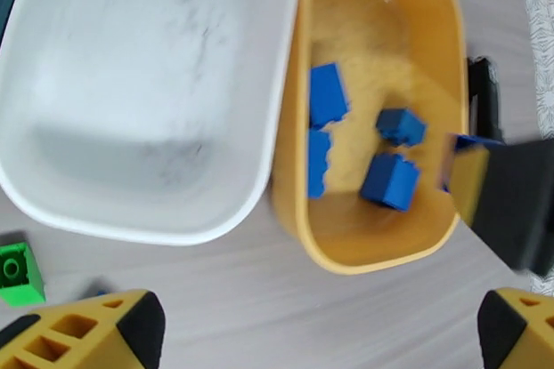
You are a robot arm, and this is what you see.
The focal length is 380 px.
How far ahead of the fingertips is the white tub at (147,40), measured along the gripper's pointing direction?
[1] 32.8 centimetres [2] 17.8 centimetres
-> [2]
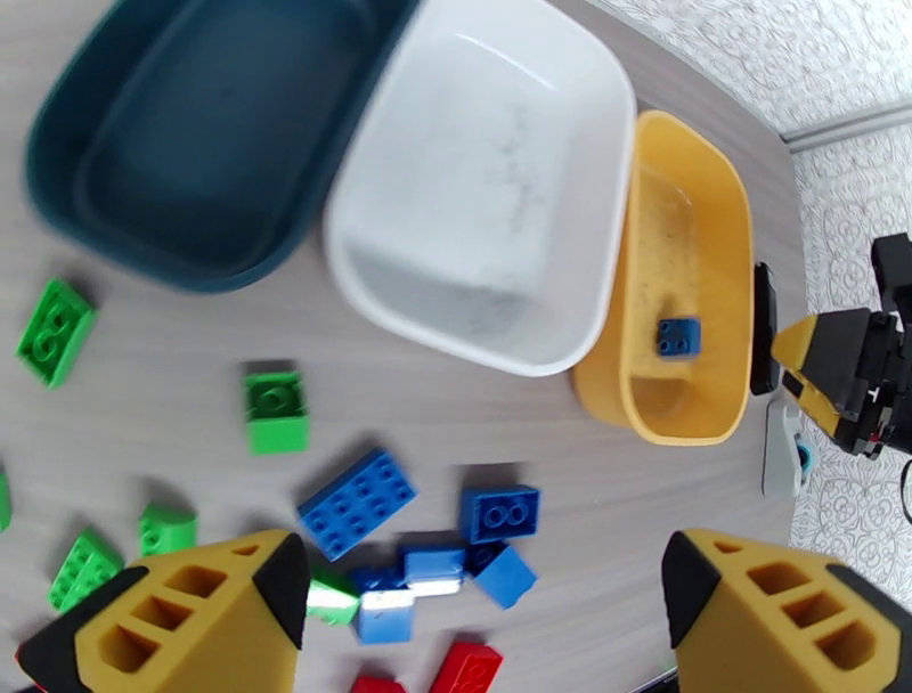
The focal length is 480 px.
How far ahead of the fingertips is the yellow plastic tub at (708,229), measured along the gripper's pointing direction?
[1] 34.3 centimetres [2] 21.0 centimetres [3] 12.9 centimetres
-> [1]
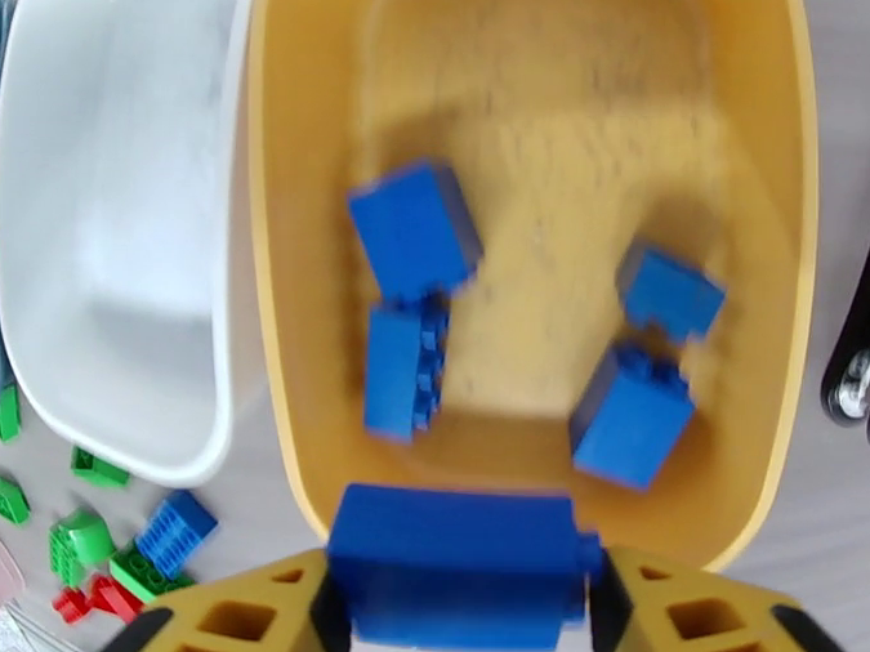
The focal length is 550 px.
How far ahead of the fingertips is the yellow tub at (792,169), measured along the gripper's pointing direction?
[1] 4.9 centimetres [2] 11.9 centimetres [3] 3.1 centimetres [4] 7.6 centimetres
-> [4]
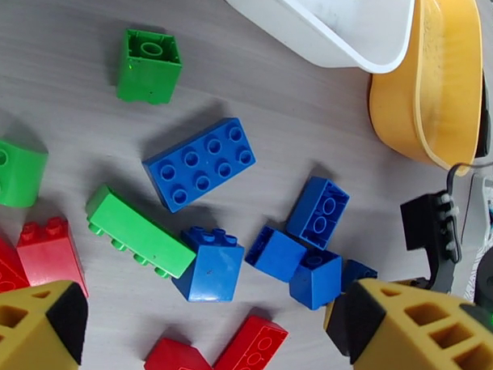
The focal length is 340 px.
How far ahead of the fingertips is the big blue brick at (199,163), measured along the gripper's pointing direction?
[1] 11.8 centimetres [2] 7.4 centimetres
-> [1]
